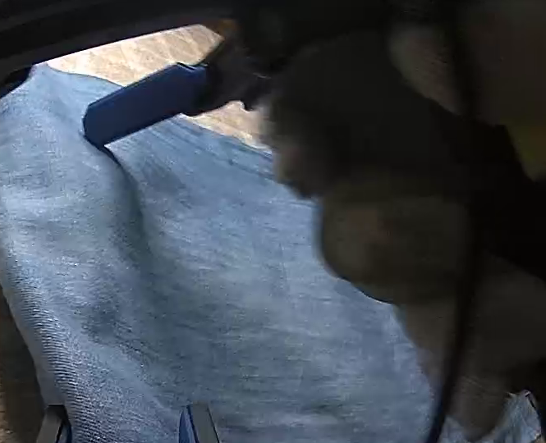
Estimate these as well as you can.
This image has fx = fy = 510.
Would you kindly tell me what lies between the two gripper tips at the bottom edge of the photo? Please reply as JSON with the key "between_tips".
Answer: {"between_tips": "denim fabric"}
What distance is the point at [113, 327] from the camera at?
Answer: 0.147 m
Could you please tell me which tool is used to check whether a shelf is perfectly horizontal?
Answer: A spirit level
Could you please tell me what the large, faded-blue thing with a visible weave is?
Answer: It is a piece of denim, which looks like part of a pair of jeans.
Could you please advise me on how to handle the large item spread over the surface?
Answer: Pinch it by an edge or corner and lift it slowly, smoothing out any folds as you go.
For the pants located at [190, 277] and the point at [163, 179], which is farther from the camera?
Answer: the point at [163, 179]
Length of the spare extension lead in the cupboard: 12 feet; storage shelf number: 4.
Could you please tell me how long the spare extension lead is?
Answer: The spare extension lead is 12 feet long.
